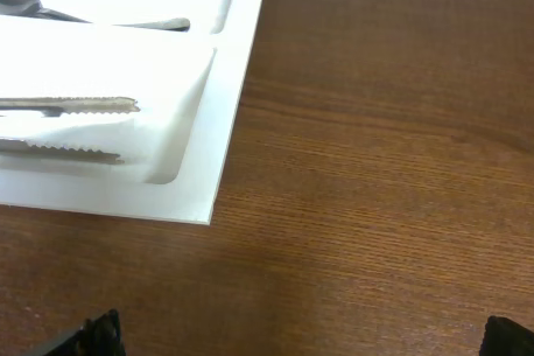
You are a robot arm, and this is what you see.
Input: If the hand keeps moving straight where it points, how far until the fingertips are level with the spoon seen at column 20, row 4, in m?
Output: About 0.240 m.
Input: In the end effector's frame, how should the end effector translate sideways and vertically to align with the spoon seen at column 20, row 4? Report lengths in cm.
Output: Left by 21.0 cm, then up by 8.4 cm.
